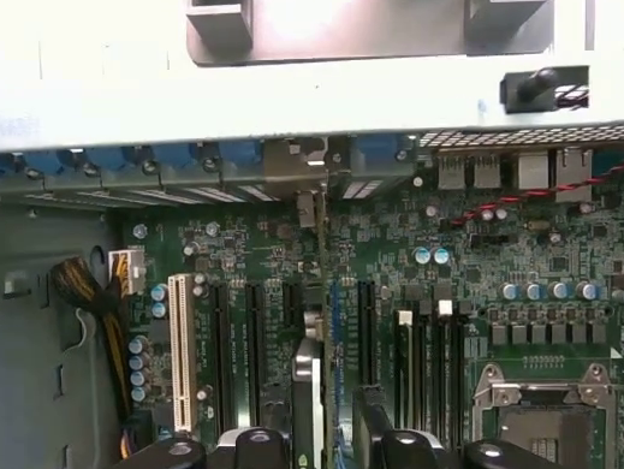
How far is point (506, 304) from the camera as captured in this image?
0.848ft

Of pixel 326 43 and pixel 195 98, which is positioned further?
pixel 326 43

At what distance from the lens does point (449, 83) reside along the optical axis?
0.364 ft

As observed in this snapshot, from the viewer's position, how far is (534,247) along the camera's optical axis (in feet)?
0.847

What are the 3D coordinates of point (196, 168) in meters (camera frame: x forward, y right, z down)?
(0.154, -0.037, -0.021)

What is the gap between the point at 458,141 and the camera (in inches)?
8.42

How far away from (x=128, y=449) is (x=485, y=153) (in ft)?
0.768

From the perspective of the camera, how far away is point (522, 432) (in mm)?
256

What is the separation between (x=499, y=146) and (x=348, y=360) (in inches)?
5.26

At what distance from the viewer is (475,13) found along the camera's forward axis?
25.1 cm

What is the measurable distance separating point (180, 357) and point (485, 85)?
20.5cm

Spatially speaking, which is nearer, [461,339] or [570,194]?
[570,194]

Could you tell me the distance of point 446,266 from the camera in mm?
259

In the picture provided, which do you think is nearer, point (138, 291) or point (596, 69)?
point (596, 69)

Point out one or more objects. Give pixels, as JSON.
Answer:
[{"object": "gpu", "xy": [309, 445]}]

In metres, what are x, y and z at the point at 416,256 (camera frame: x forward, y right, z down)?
(0.253, 0.055, 0.012)

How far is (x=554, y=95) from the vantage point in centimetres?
11.1

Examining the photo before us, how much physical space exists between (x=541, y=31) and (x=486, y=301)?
15.3cm
